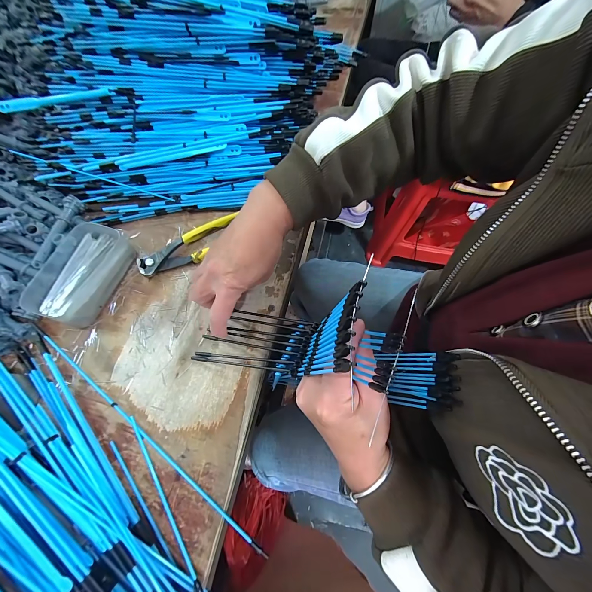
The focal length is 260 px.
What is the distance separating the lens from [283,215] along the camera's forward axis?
9.34 inches

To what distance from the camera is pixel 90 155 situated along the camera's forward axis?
1.193ft

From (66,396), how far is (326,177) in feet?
1.052

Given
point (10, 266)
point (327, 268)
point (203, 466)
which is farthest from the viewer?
point (327, 268)

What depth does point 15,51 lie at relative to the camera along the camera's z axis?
0.420 m

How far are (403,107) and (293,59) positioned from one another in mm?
245

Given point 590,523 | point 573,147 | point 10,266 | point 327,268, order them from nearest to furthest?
point 590,523, point 573,147, point 10,266, point 327,268

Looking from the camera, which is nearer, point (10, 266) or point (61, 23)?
point (10, 266)

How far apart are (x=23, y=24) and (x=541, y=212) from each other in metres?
0.825

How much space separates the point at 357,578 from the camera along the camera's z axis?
449 millimetres

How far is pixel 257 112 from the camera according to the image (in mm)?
358

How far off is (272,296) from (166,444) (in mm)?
184

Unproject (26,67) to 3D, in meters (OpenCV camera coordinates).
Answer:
(-0.445, -0.377, 0.435)

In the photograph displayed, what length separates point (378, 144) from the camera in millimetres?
235

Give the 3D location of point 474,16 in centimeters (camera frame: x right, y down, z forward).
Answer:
(34.3, -53.8, 50.7)

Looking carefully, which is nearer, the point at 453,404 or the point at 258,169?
the point at 453,404

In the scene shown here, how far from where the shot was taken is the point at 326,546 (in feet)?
1.783

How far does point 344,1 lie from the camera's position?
0.620m

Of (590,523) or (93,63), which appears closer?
(590,523)

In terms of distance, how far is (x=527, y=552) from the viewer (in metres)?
0.145

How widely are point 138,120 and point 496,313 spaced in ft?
1.555

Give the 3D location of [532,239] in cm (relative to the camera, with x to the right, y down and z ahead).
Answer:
(14.8, -3.5, 16.5)

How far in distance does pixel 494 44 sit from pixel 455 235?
989 millimetres
